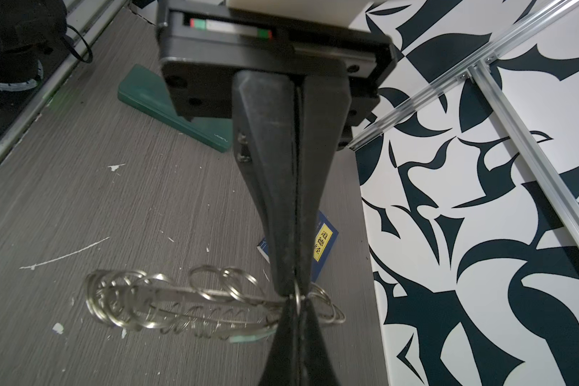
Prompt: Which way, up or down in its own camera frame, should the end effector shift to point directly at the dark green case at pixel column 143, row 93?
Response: Direction: up.

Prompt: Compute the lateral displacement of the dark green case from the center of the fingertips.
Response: 0.256 metres left or so.

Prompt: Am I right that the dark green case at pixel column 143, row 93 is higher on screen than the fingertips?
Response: Yes.

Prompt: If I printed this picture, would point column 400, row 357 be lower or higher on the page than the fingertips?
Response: Point column 400, row 357 is lower in the picture.

